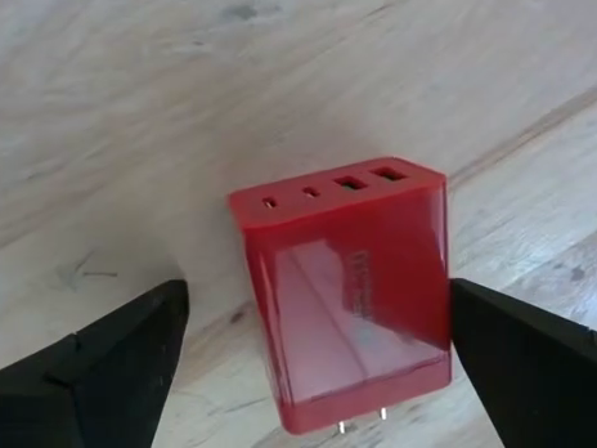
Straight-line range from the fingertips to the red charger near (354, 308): 2.3 centimetres.
